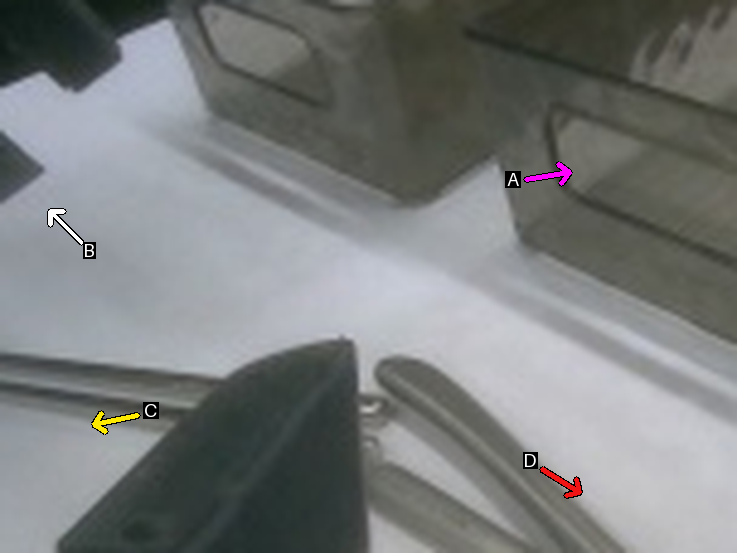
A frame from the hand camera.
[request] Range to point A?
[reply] 31.5cm
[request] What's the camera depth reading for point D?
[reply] 25.9cm
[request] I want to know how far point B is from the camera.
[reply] 45.7cm
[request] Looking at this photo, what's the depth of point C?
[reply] 33.8cm
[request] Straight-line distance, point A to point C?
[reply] 16.0cm
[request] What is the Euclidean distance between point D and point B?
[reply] 27.5cm
